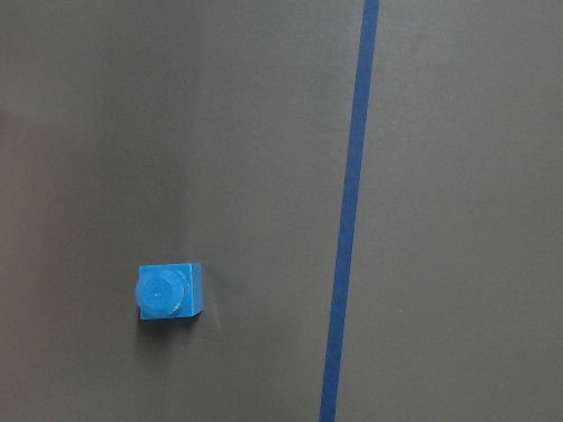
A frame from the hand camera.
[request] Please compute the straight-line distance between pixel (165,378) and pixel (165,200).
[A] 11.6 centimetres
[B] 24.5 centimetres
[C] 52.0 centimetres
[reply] A
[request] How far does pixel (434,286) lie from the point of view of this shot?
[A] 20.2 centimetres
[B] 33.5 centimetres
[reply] B
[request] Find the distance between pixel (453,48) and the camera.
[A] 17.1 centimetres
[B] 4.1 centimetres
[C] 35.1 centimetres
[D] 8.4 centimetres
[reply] C
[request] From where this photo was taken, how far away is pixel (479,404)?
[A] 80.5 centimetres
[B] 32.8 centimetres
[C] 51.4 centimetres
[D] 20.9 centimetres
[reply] B
